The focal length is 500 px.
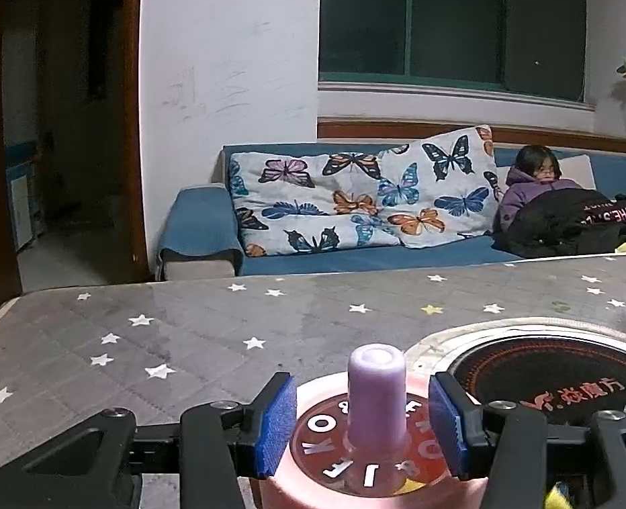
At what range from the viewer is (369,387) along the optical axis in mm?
136

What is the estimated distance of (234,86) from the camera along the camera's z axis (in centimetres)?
208.5

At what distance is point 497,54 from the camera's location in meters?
2.915

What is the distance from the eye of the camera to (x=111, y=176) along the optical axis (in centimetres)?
377.9

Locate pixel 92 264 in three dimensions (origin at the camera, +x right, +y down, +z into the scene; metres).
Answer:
(-1.338, 0.056, 2.819)

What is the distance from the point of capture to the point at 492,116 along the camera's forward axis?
2839 millimetres

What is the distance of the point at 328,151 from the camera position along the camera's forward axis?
6.833ft

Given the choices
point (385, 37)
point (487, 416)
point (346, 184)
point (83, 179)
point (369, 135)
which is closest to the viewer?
point (487, 416)

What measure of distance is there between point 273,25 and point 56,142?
2.538 meters

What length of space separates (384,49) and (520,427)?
302.5 centimetres

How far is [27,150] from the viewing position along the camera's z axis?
3.049 m

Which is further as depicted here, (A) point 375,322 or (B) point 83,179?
(B) point 83,179

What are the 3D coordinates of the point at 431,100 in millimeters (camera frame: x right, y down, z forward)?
(672, -898, 2748)

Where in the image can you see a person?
(531, 190)

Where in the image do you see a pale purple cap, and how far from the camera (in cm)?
[377, 396], 13.5 cm

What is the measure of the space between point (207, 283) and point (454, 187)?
64.50 inches

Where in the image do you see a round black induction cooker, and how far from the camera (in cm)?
[555,376], 43.7 cm

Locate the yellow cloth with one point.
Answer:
(559, 507)

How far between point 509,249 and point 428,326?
57.43 inches

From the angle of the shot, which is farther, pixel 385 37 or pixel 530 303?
pixel 385 37

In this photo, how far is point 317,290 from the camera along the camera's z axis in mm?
652

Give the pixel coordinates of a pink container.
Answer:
[354,497]
